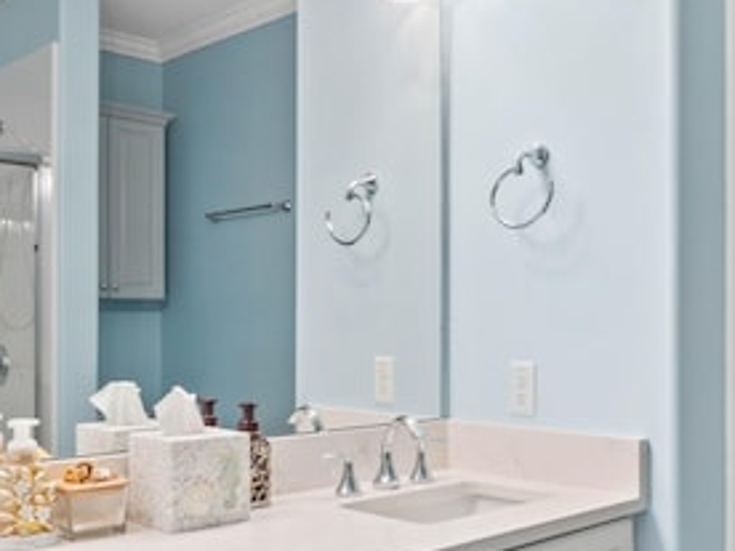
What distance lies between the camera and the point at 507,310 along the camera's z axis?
85.6 inches

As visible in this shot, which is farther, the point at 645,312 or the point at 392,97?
the point at 392,97

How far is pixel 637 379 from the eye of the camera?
1.89m

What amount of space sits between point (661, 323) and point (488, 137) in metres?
0.65

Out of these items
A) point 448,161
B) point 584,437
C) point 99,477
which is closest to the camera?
point 99,477

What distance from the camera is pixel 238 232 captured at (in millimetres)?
2071

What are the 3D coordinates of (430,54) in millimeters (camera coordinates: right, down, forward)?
(160, -536, 2344)

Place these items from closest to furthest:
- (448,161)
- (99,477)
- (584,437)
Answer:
(99,477), (584,437), (448,161)

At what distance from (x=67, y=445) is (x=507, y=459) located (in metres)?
0.94

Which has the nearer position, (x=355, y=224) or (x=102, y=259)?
(x=102, y=259)

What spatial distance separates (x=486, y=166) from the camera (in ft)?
7.37

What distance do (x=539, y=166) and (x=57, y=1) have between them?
1.00m

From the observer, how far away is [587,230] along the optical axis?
201 centimetres

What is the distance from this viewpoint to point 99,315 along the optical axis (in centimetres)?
182

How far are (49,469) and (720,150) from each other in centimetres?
144

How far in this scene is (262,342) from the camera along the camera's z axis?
6.76 feet

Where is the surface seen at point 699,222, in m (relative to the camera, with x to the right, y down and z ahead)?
(0.68, -0.11, 1.89)

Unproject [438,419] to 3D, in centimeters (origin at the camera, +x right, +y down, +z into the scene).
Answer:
(18, 35, 228)

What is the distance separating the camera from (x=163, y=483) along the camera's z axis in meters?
1.68

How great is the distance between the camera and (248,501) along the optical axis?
1.78 meters

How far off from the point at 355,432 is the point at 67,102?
907 millimetres

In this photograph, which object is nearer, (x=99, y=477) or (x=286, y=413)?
(x=99, y=477)

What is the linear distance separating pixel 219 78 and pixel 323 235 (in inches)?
16.3
